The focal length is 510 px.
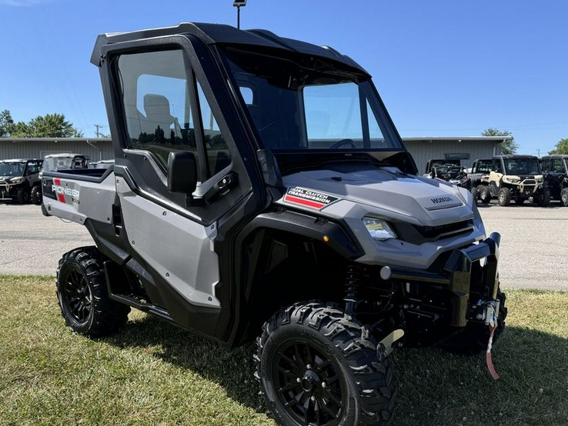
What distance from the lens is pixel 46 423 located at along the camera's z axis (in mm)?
3080

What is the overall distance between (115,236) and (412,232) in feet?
7.62

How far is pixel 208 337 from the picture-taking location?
3.34 meters

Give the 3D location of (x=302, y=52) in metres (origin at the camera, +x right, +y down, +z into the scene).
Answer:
(0.12, -1.08, 3.46)

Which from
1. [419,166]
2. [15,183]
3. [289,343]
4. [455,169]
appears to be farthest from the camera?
[419,166]

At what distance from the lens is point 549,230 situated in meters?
12.7

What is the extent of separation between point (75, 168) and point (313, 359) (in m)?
3.76

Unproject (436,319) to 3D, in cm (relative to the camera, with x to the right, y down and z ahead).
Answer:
(96, 67, 322)

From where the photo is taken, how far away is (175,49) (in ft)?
10.5

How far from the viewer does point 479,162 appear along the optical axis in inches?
906

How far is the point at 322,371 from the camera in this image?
2.80 meters

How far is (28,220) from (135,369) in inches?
495

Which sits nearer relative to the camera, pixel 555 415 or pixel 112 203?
pixel 555 415

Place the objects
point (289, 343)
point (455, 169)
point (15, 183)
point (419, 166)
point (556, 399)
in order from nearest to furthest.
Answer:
point (289, 343) → point (556, 399) → point (15, 183) → point (455, 169) → point (419, 166)

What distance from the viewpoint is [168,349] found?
4294 mm

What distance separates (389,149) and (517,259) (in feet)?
19.2

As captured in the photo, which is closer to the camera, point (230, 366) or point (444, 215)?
point (444, 215)

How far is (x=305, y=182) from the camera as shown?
9.74ft

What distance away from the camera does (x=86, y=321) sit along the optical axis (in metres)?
4.48

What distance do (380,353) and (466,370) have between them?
5.35ft

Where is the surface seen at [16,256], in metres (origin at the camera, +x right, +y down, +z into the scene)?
(-4.73, 0.77, 8.72)

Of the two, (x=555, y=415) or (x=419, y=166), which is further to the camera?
(x=419, y=166)

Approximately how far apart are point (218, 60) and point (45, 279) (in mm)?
5046
